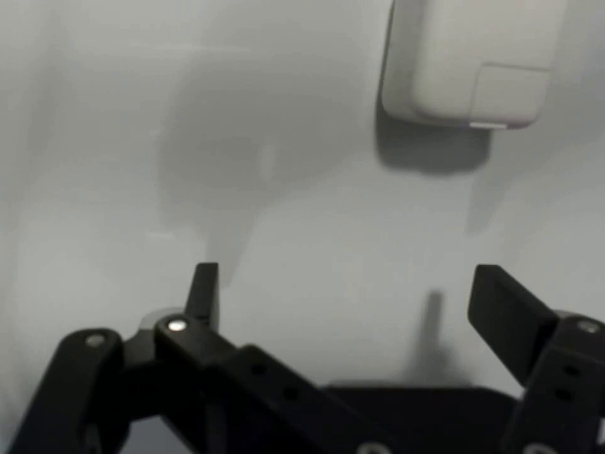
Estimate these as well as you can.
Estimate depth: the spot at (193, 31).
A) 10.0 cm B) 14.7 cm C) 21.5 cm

B)

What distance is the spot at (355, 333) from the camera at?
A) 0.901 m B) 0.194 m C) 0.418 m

B)

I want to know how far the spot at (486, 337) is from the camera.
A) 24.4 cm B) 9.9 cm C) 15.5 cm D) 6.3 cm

C)

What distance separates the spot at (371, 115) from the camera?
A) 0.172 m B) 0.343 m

A)

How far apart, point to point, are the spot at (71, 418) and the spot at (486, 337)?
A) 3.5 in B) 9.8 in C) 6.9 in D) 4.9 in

D)

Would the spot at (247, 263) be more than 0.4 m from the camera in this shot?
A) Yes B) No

B)

